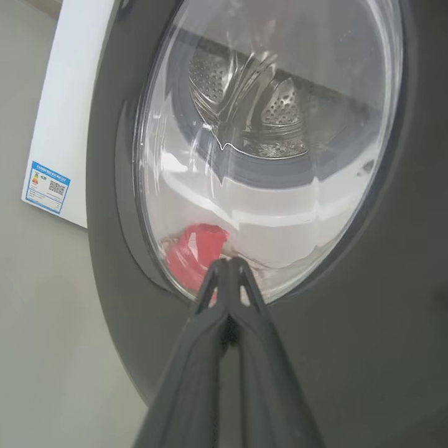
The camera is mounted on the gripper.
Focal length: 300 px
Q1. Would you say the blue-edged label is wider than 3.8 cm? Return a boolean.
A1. True

